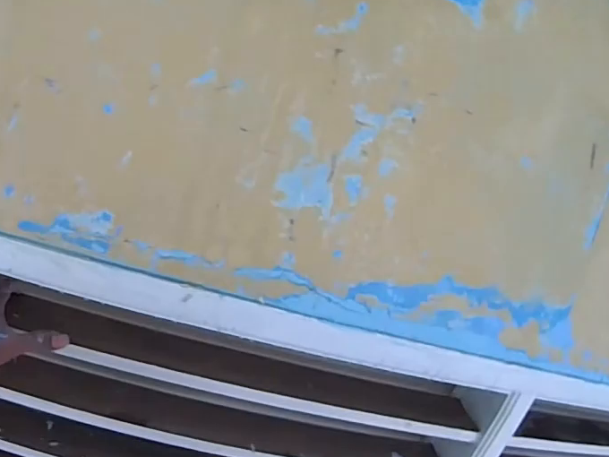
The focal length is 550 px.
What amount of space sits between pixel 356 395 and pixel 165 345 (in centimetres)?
24.6

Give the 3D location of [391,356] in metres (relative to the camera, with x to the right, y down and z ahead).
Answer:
(0.101, 0.139, 0.597)

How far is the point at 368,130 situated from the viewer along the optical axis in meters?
0.50

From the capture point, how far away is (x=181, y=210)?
1.626 ft

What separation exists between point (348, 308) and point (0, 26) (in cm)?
43.0

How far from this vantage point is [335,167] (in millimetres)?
508

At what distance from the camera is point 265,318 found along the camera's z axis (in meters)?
0.54

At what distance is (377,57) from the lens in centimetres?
48.8

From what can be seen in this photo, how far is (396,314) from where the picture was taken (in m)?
0.57

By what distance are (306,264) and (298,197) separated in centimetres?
6.7

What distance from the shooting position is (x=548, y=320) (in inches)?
24.35

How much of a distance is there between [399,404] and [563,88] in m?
0.42

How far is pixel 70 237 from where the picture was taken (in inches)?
18.98

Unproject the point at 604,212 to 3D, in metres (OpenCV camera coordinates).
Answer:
(0.365, -0.021, 0.588)

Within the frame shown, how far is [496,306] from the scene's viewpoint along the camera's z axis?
592 millimetres

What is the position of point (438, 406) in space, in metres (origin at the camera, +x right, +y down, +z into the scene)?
(0.190, 0.230, 0.700)

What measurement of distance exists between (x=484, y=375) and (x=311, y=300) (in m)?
0.25
